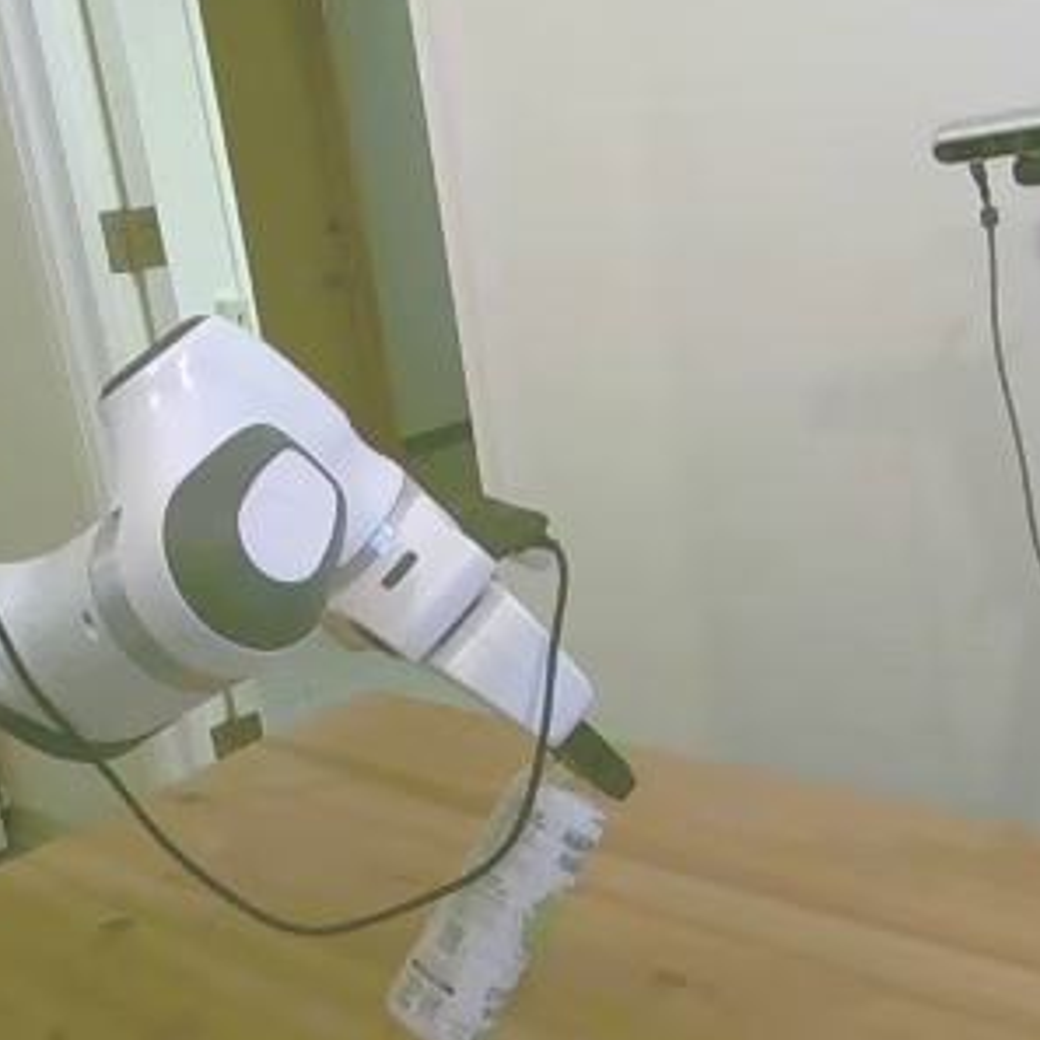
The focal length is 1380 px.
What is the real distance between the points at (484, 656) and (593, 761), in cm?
14.4
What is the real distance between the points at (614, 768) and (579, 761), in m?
0.026
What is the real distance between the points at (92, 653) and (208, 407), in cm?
11.8
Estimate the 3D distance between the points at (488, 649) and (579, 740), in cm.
12.8
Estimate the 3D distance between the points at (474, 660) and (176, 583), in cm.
14.7
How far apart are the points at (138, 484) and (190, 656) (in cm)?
7.7
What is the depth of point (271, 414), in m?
0.634
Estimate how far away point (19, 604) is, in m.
0.616
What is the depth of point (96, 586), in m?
0.582
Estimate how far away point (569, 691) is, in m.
0.659
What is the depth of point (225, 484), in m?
0.575
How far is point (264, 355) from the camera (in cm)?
64.7
